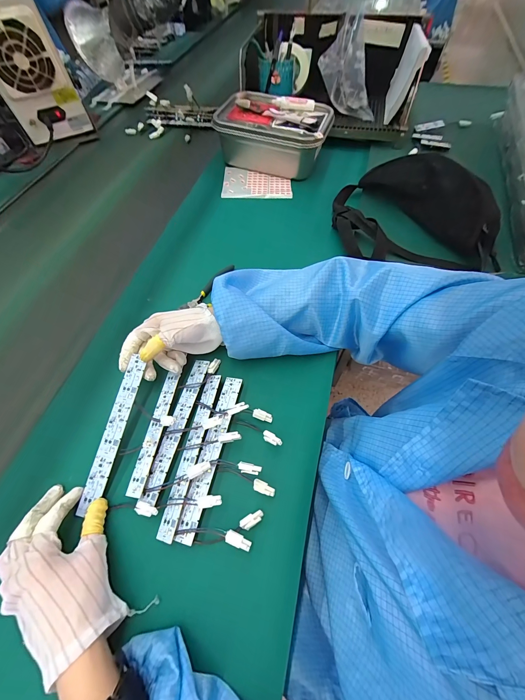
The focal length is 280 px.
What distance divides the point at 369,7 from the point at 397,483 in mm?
1554

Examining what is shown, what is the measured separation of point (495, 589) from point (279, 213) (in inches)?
29.57

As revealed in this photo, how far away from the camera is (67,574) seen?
0.820ft

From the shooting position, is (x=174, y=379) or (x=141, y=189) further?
(x=141, y=189)

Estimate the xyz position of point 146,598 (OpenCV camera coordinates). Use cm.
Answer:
(-11.6, 24.8, 27.5)

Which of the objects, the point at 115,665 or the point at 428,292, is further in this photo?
the point at 428,292

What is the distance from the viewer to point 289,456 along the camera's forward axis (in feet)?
1.12

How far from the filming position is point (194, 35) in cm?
119.0

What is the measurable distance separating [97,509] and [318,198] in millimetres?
732

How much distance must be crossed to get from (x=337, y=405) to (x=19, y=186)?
0.91 metres

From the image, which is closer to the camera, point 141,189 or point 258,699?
point 258,699

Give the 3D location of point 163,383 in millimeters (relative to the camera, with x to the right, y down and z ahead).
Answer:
(-137, 46, 380)

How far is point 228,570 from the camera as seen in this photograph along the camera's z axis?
0.937ft

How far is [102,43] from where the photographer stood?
2.601 feet

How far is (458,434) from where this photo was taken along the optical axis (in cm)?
20.7

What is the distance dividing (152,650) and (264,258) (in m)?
0.84

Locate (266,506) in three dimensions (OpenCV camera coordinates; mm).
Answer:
(5, 177, 312)

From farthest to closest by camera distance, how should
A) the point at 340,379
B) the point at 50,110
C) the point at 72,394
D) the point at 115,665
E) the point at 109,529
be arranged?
the point at 340,379, the point at 50,110, the point at 72,394, the point at 109,529, the point at 115,665

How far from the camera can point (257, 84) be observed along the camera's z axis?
0.67 m

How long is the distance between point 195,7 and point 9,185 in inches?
48.87

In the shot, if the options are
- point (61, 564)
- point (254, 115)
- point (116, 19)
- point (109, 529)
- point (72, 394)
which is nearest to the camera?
point (61, 564)

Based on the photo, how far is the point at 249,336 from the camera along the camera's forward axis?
355 millimetres

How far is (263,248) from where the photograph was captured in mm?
835
